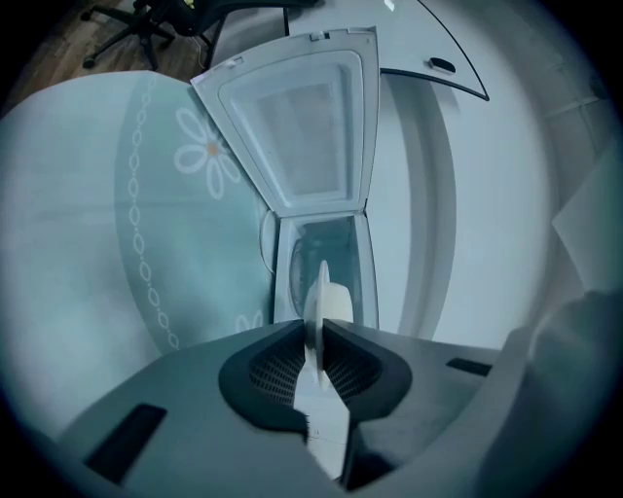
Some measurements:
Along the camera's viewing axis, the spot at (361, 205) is 34.9 cm out.
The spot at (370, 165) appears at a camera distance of 24.4 cm.
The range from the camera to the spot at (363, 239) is 35.1 cm.
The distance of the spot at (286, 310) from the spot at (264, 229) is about 21.0 cm.
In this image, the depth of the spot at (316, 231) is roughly 51.2 cm.
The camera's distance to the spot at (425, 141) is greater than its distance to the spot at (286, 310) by 20.6 cm.
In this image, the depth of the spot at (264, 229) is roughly 35.3 cm.
